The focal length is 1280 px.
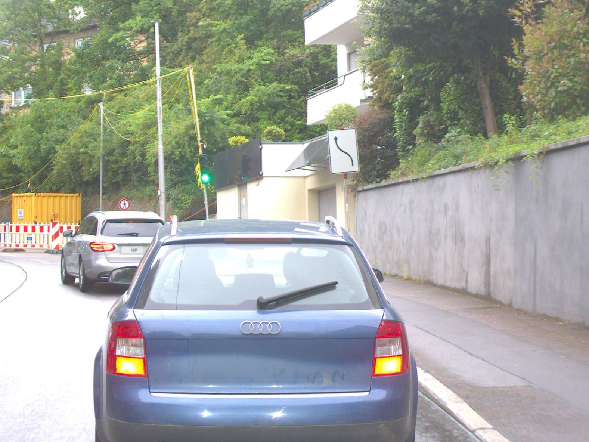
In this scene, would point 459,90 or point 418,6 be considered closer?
point 418,6

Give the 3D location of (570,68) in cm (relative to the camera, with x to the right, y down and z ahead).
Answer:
(375, -206, 1739)

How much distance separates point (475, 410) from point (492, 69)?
46.0ft

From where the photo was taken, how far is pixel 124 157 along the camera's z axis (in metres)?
52.8

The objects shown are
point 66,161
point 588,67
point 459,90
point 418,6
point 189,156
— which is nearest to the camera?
point 588,67

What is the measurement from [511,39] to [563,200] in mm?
7748

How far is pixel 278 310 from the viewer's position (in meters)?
6.10

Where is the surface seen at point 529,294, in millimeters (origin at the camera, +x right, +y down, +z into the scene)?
(3003, 936, 16362)

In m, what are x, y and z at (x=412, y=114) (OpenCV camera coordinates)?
(2.39, -2.16, 26.00)

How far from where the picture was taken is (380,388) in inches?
239

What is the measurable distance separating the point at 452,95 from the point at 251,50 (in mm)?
26683

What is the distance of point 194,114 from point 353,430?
1698 inches

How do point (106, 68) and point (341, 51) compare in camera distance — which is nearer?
point (341, 51)

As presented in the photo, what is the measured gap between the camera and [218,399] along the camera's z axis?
19.6 ft

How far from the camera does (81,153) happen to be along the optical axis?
55.6 m

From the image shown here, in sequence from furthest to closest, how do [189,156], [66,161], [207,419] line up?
1. [66,161]
2. [189,156]
3. [207,419]

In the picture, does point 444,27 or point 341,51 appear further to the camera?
point 341,51

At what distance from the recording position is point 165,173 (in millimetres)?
49388

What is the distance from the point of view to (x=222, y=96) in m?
47.4

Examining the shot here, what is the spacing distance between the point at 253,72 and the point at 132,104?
7.46 meters

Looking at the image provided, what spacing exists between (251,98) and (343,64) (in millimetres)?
3817

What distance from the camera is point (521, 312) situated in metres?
16.3

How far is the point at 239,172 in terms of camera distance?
40.5 metres
